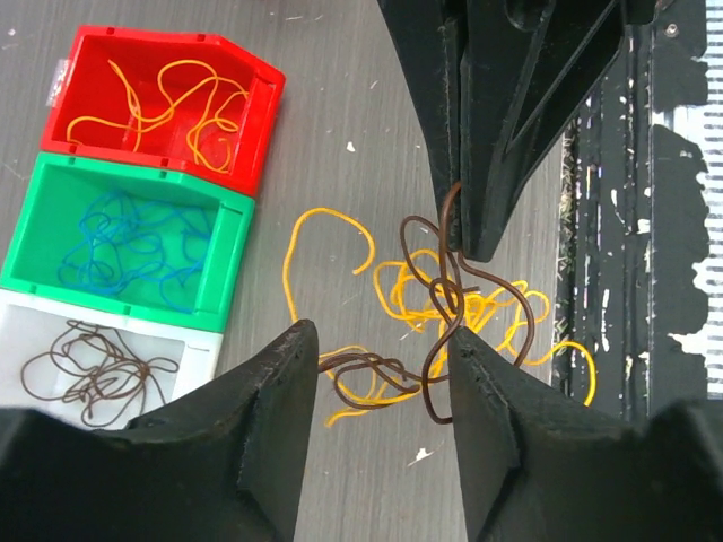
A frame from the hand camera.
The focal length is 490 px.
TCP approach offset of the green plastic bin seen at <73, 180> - 27 cm
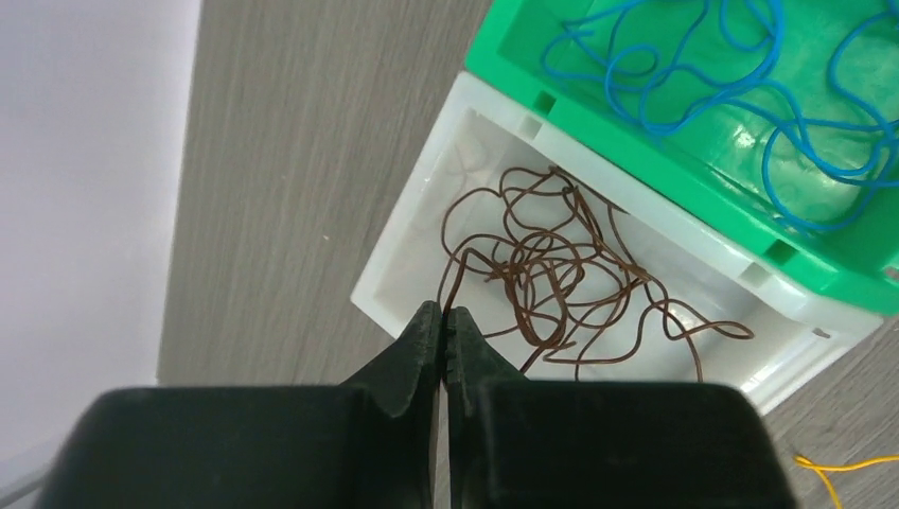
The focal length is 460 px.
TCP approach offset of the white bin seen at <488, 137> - 9 cm
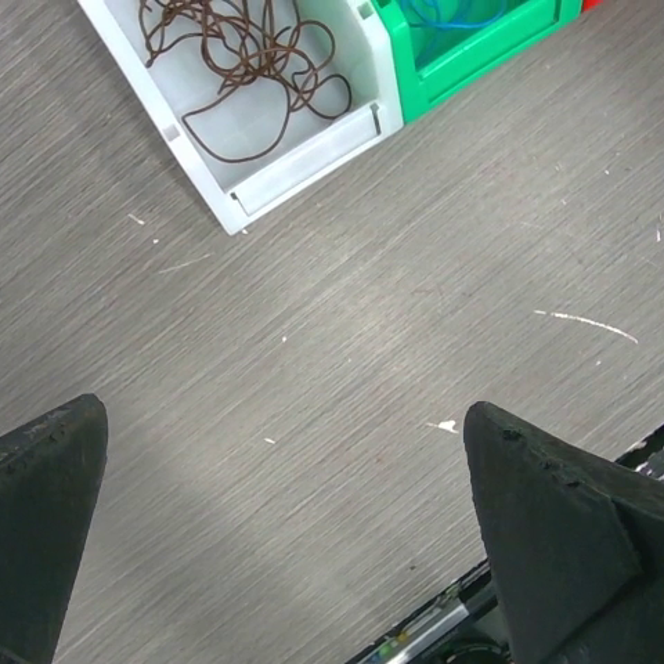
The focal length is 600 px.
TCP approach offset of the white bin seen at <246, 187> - 19 cm
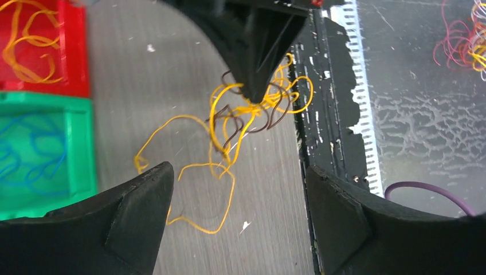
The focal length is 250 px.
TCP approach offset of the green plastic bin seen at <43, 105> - 10 cm
